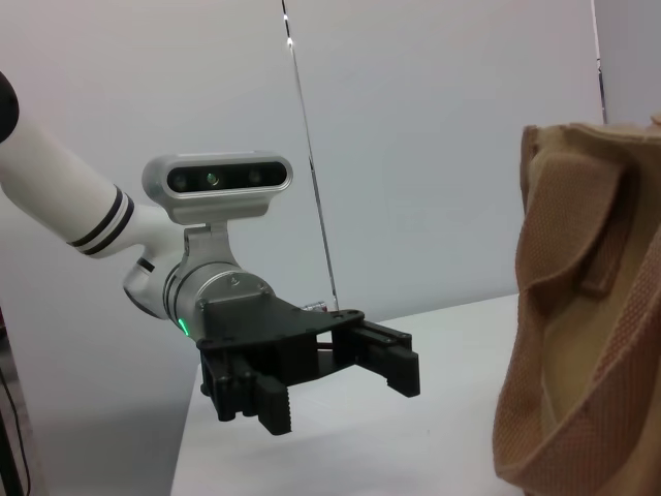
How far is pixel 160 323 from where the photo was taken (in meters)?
0.83

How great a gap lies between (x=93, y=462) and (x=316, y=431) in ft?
1.38

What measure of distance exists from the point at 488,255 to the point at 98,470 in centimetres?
60.6

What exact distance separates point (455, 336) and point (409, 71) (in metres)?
0.35

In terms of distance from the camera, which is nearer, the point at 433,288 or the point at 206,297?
the point at 206,297

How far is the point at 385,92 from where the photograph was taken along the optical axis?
32.89 inches

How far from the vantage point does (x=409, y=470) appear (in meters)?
0.48

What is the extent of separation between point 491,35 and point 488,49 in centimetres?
1.8

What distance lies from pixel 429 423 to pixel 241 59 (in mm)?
505

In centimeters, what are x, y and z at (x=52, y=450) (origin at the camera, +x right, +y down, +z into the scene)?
(-37.2, 26.1, 82.4)

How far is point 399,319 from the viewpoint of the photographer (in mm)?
870

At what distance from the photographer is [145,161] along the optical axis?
0.79m

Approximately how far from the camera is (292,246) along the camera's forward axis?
842 mm

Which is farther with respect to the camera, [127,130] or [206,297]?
[127,130]

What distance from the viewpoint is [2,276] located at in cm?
78.7

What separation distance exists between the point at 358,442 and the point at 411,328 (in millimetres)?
311

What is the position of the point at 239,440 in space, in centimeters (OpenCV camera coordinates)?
(-9.0, 17.5, 57.5)

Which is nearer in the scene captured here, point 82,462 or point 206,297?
point 206,297

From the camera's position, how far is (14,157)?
1.475ft

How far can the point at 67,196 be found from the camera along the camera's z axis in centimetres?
47.9

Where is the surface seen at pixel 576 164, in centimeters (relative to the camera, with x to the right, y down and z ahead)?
(9.6, -3.4, 25.4)
